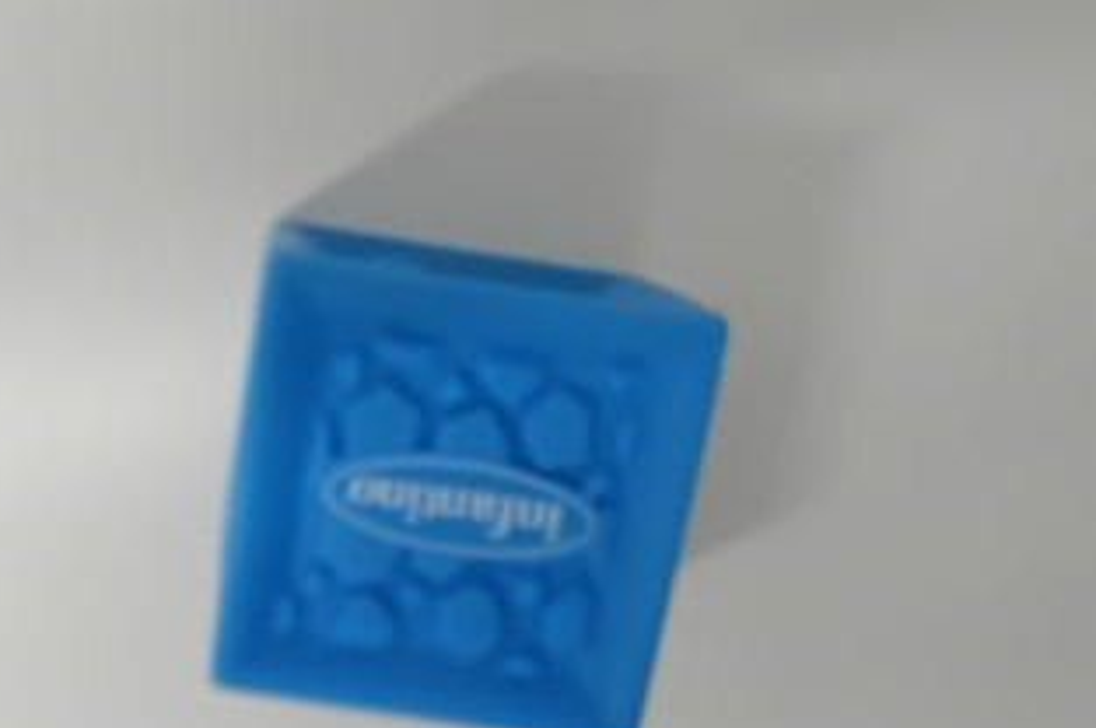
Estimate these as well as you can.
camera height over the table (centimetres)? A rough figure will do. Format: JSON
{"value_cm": 26}

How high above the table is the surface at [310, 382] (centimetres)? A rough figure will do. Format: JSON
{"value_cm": 5}

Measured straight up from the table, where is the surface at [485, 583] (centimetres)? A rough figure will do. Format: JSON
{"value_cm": 5}

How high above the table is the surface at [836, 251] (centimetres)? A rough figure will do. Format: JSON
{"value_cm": 0}

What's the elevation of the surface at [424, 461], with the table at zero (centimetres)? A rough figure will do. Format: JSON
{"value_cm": 5}

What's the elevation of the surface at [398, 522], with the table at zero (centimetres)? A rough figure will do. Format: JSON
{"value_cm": 5}

